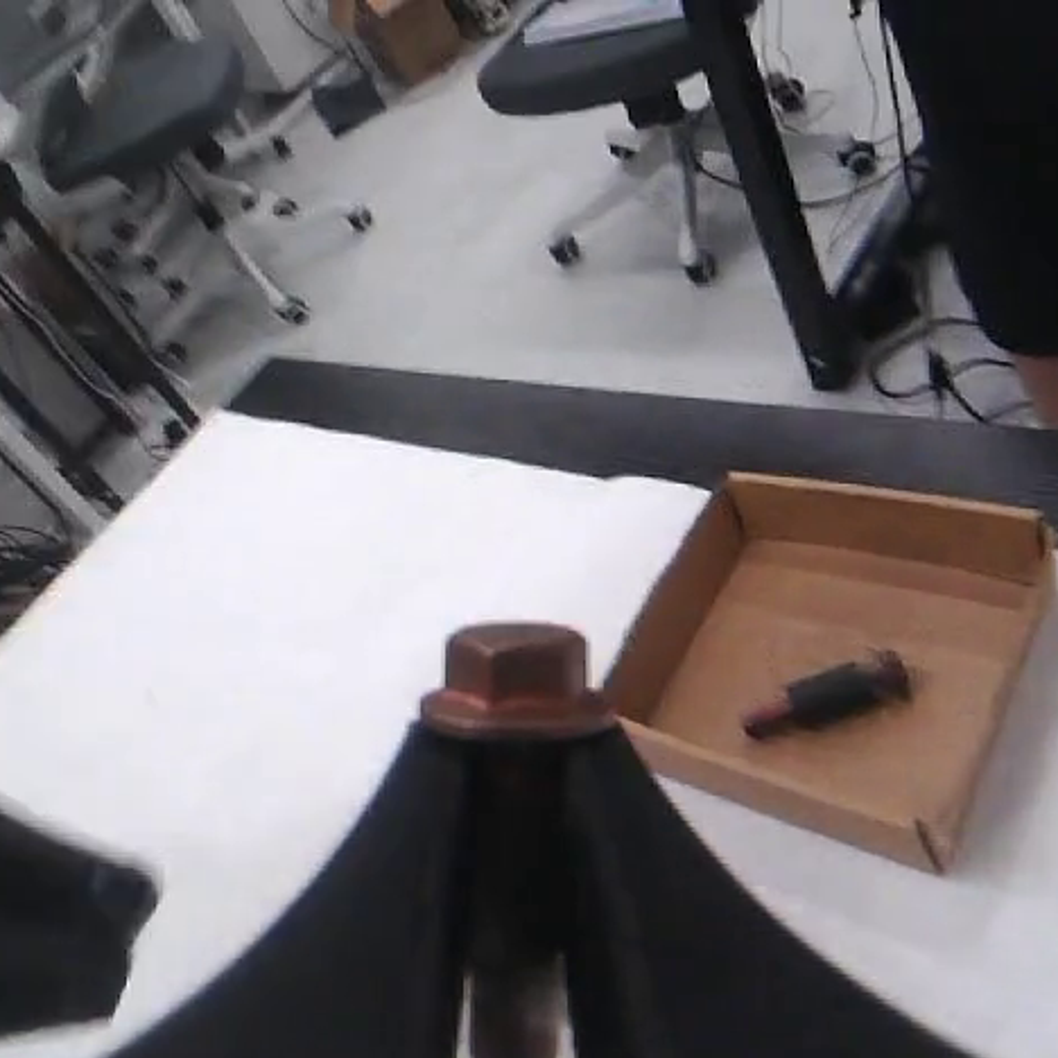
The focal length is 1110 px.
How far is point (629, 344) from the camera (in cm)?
197.1
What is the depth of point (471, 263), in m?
2.417
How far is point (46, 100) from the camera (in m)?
2.349
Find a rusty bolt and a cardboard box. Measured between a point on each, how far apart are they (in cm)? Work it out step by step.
Rusty bolt: pixel (516, 677), depth ≈ 10.9 cm
Cardboard box: pixel (792, 577), depth ≈ 55.6 cm
Difference in the image plane ≈ 14.1 cm
Depth difference = 55.6 − 10.9 = 44.7 cm
Straight-line distance = √(difference in the image plane² + depth difference²) = √(14.1² + 44.7²) = 46.9 cm
